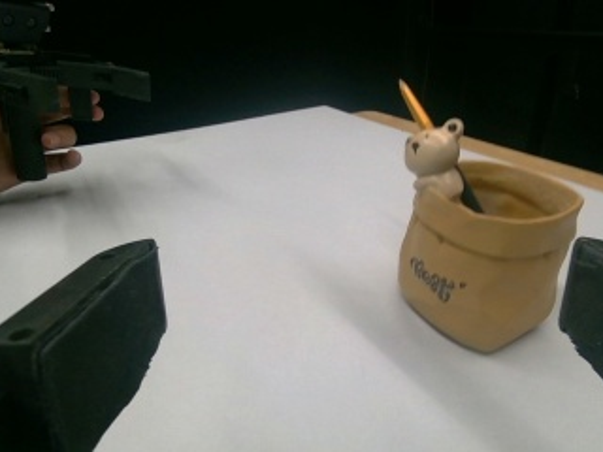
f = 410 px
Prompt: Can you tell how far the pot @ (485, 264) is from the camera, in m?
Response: It's 0.180 m away.

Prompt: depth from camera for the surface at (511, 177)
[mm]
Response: Maybe 222 mm.

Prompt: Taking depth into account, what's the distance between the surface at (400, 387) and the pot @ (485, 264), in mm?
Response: Roughly 70 mm in a straight line.

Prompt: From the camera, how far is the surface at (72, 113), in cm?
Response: It's 38.7 cm away.

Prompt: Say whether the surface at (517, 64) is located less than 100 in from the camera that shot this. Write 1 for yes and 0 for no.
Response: 1

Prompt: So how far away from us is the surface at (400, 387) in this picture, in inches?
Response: The camera is 7.6 in from the surface at (400, 387).

